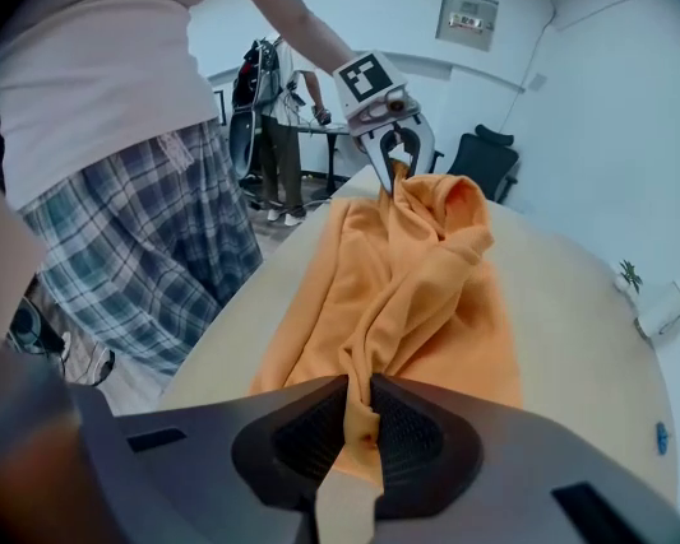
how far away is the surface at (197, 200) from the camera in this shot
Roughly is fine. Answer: 24 cm
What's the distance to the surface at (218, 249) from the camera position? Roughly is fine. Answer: 30 cm
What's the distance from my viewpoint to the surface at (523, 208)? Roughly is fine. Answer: 101 cm
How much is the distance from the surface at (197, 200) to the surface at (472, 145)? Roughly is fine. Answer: 190 cm
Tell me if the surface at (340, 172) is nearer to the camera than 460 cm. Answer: yes
